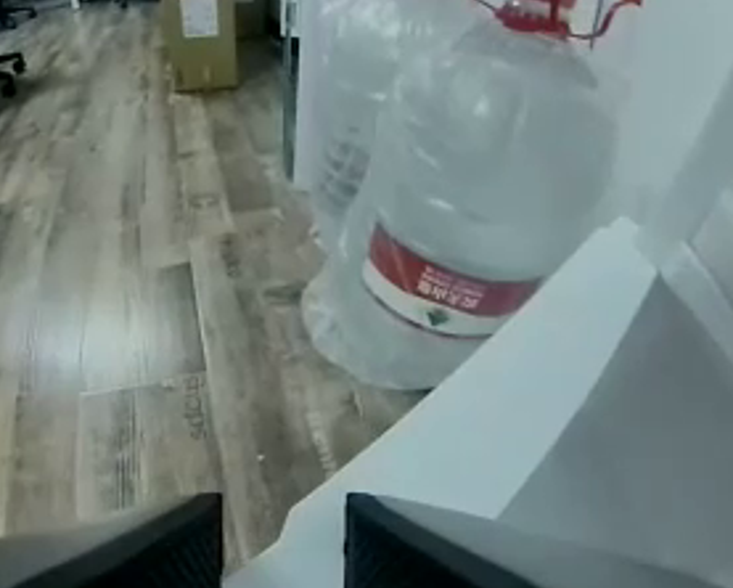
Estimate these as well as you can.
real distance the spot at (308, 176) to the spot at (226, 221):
8in
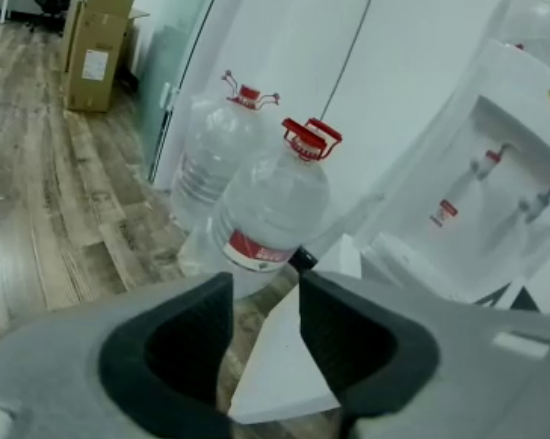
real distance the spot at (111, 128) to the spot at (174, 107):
24in
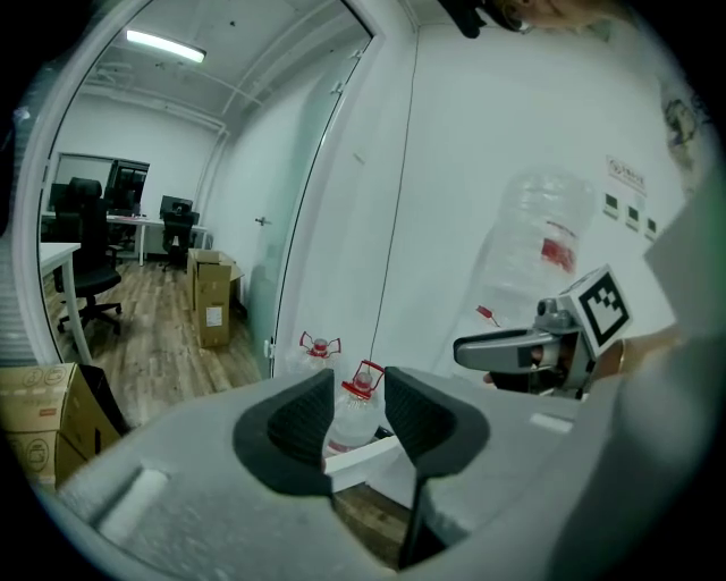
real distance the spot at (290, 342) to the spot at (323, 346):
7in
